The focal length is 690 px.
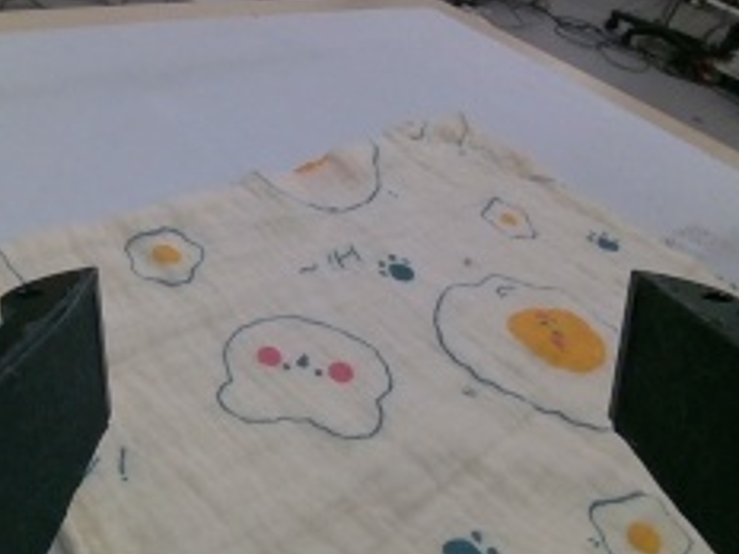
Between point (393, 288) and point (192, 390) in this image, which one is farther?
point (393, 288)

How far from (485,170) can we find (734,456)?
302 millimetres

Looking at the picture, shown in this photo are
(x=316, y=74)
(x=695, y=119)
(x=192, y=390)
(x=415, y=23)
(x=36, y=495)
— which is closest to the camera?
(x=36, y=495)

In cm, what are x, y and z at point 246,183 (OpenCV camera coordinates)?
(-5.3, -4.0, 29.2)

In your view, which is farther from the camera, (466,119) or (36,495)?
(466,119)

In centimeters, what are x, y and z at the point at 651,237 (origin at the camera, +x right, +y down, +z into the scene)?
(14.0, -2.0, 36.4)

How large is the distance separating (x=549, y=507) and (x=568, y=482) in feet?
0.044

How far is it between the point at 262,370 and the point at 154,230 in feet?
0.247

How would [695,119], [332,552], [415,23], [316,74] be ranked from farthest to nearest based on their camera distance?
[695,119], [415,23], [316,74], [332,552]

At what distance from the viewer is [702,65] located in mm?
3232

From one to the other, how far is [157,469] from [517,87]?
39.0 centimetres

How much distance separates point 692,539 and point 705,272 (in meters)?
0.174

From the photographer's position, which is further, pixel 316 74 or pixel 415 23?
pixel 415 23

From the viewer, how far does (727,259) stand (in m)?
0.371

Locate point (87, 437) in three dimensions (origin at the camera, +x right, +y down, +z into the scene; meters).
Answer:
(-0.037, 0.021, 0.088)

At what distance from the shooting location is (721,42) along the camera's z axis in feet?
10.753

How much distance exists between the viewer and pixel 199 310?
0.736 feet

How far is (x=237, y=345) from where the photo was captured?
0.217 m

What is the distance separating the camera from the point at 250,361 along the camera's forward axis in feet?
0.702

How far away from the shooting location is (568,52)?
297.9 cm

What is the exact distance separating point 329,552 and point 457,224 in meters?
0.179

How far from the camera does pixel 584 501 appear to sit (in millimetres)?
212

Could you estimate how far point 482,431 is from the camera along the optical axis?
0.727 ft
